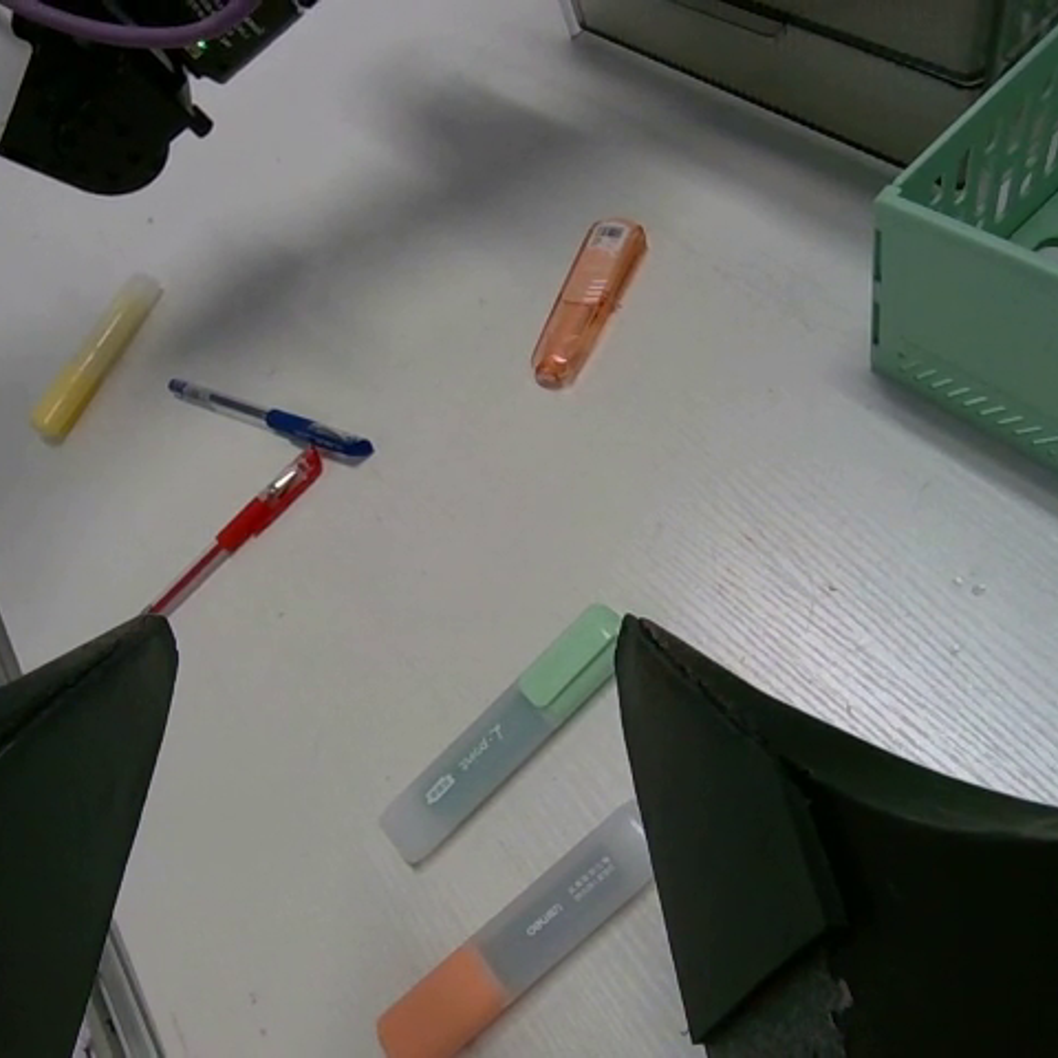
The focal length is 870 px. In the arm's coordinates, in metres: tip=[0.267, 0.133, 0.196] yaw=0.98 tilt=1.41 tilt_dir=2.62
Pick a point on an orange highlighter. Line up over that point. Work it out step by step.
Orange highlighter: pixel (613, 247)
Where the gripper would land: (615, 822)
Offset right in the image ≈ 0.026 m
Offset up in the image ≈ 0.246 m
Image right, in the arm's axes = (cos(yaw), sin(yaw)) = (cos(0.98), sin(0.98)) = (0.557, 0.830)
Image up, in the arm's axes = (-sin(yaw), cos(yaw)) = (-0.830, 0.557)
Move = offset right * image right + offset up * image up = 0.026 * (0.557, 0.830) + 0.246 * (-0.830, 0.557) = (-0.190, 0.159) m
Goal = tip + move = (0.267, 0.133) + (-0.190, 0.159) = (0.077, 0.292) m
Length of the move = sqrt((-0.190)^2 + 0.159^2) = 0.248 m
Lined up before moving (within 0.02 m)? 0.248 >= 0.02, so no
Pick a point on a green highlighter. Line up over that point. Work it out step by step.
Green highlighter: pixel (574, 666)
Where the gripper would land: (615, 822)
Offset right in the image ≈ -0.008 m
Offset up in the image ≈ 0.054 m
Image right, in the arm's axes = (cos(yaw), sin(yaw)) = (cos(0.98), sin(0.98)) = (0.557, 0.830)
Image up, in the arm's axes = (-sin(yaw), cos(yaw)) = (-0.830, 0.557)
Move = offset right * image right + offset up * image up = -0.008 * (0.557, 0.830) + 0.054 * (-0.830, 0.557) = (-0.049, 0.023) m
Goal = tip + move = (0.267, 0.133) + (-0.049, 0.023) = (0.218, 0.156) m
Length of the move = sqrt((-0.049)^2 + 0.023^2) = 0.054 m
Lined up before moving (within 0.02 m)? 0.054 >= 0.02, so no
